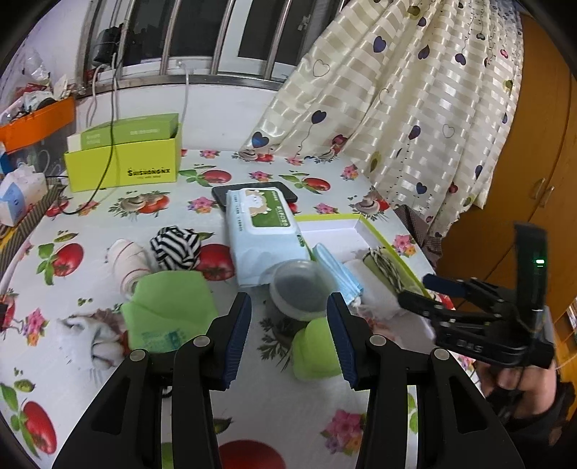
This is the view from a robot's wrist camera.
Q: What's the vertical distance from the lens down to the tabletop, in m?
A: 0.225 m.
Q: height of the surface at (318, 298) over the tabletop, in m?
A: 0.057 m.
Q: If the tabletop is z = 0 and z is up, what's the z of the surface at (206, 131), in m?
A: 0.059 m.
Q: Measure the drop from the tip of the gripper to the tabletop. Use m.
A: 0.115 m.
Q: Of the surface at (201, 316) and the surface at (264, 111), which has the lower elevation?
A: The surface at (201, 316).
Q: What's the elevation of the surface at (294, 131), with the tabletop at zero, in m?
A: 0.094 m.
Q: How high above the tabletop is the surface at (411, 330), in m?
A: 0.000 m.
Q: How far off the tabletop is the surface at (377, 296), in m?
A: 0.029 m.
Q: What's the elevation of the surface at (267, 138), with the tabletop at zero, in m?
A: 0.061 m.
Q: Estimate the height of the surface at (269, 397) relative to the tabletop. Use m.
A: 0.000 m.
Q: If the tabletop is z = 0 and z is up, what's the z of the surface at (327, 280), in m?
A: 0.058 m.
